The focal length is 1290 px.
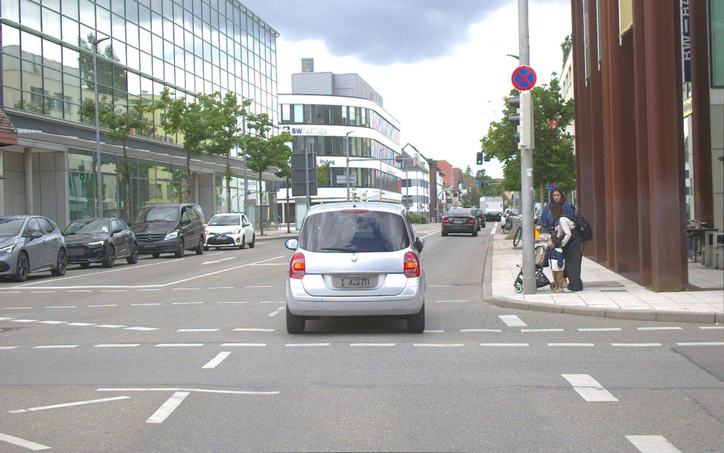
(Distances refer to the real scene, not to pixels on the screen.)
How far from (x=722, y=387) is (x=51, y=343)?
7.82 metres

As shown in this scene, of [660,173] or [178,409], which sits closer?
[178,409]

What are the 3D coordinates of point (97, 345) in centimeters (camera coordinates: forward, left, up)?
(1452, 295, -137)

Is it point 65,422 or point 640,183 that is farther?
point 640,183

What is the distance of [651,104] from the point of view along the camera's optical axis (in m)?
21.5

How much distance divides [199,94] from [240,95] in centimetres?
954

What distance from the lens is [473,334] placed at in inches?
602

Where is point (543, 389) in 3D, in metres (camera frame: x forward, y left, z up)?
(10.74, -1.53, -1.38)

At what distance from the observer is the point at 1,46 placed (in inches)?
1614

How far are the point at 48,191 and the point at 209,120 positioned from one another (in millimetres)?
8393

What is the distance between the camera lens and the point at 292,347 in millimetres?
13848

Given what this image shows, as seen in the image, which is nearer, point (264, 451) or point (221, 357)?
point (264, 451)

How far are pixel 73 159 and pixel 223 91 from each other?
53.6ft

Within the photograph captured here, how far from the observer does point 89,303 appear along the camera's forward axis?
21.6 m

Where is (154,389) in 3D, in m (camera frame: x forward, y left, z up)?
(10.80, 1.72, -1.39)

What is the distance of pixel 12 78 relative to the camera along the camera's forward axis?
4889cm

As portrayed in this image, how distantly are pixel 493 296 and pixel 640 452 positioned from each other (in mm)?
13302

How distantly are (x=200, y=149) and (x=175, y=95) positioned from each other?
2.80 m

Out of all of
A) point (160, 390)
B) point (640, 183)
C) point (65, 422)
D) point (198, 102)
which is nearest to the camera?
point (65, 422)

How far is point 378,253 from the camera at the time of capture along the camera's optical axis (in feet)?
48.0

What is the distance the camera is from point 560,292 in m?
20.6

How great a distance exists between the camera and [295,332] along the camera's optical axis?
15.8 meters

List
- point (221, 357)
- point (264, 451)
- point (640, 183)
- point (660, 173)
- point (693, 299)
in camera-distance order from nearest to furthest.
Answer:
point (264, 451)
point (221, 357)
point (693, 299)
point (660, 173)
point (640, 183)
